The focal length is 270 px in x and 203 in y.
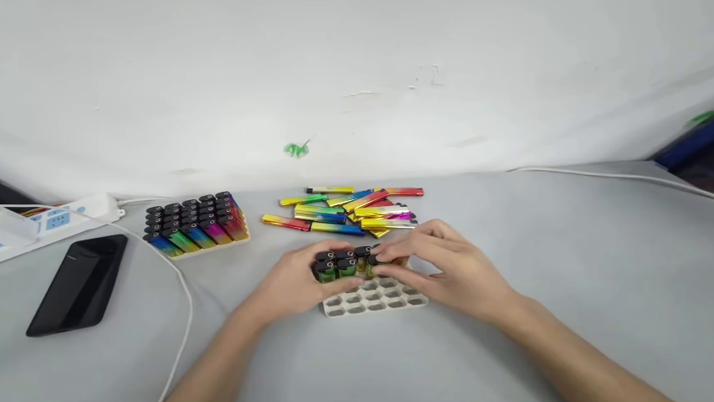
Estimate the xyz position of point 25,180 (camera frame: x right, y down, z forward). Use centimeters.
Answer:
(-60.7, -4.9, 39.2)

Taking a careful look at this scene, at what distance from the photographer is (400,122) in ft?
1.432

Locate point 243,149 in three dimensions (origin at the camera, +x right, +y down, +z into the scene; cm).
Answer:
(-19.8, -11.8, 43.1)

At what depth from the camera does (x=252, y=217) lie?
0.411 metres

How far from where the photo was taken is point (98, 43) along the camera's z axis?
0.347 meters

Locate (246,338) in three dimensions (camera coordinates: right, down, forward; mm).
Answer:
(-105, 171, 244)

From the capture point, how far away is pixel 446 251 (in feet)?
0.815

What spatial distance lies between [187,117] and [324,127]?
9.32 inches

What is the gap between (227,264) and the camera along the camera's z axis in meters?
0.350

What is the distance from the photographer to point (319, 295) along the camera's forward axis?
0.272 m

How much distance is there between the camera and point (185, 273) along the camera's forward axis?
0.337m

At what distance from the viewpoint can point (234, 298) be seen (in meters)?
0.323

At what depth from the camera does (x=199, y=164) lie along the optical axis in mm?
434
